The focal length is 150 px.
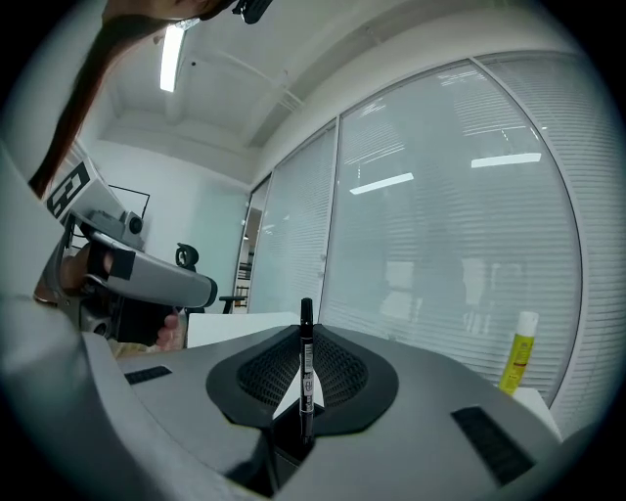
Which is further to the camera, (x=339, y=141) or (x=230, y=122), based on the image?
(x=230, y=122)

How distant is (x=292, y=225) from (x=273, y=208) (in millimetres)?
482

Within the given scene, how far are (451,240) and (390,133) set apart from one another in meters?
0.635

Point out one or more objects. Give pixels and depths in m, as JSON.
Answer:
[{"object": "black marker", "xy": [306, 380], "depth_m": 0.092}]

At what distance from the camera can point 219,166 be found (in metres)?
2.014

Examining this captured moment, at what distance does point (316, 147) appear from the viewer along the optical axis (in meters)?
1.130

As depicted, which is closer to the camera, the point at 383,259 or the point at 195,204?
the point at 383,259

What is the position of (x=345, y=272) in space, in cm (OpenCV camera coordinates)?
(15.6, 10.6, 69.6)

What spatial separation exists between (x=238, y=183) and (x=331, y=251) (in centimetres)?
228.0

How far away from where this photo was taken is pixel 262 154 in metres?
2.308

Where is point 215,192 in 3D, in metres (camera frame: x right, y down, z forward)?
(-1.535, -0.918, 1.994)

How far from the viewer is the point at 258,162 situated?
7.709 feet

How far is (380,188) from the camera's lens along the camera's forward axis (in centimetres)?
63.3

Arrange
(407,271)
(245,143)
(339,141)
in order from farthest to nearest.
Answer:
1. (245,143)
2. (339,141)
3. (407,271)

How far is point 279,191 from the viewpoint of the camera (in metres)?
1.457

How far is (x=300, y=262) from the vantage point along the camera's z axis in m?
0.957

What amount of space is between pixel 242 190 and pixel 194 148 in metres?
1.115

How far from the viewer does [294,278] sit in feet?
3.173
